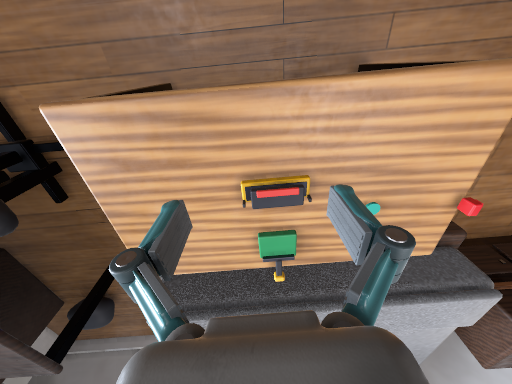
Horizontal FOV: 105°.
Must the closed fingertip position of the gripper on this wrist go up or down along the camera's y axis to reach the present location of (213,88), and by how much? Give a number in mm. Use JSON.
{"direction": "up", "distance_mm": 225}

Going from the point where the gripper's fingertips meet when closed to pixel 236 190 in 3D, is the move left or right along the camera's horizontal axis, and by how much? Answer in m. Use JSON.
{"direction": "left", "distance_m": 0.054}

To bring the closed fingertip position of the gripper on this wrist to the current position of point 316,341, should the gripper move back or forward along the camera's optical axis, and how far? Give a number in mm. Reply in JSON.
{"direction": "back", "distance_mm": 89}

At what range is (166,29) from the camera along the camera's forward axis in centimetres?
88.8

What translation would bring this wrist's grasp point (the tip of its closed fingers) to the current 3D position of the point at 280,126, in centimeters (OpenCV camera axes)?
(5.5, -15.9, 31.1)

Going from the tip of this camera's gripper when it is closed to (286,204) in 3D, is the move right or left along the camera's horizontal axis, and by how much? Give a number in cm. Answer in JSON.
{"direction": "right", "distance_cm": 7.5}

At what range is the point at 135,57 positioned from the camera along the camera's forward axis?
0.940m

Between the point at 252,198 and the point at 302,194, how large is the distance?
0.121 meters

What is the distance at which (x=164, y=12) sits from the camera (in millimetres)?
858

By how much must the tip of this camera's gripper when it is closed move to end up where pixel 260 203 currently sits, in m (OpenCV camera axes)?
(0.010, 0.018, 0.347)

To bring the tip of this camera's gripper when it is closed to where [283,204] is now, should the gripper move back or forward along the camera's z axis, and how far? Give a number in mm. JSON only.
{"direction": "forward", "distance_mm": 351}

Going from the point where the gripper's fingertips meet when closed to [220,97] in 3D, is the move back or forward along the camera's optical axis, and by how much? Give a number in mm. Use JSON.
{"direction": "forward", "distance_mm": 275}

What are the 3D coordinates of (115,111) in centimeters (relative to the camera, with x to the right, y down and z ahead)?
(-30.0, -17.2, 42.0)

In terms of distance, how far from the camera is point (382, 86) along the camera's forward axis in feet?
1.343

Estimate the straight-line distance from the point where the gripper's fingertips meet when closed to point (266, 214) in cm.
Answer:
45.1

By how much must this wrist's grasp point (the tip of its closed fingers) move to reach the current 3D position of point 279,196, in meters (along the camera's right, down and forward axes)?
(0.056, 0.001, 0.337)

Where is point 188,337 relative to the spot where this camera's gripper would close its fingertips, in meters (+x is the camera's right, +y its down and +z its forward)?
(-0.022, 0.034, -0.076)

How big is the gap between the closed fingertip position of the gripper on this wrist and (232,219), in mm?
464

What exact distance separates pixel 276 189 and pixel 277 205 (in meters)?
0.050

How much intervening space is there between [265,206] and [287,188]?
0.073m
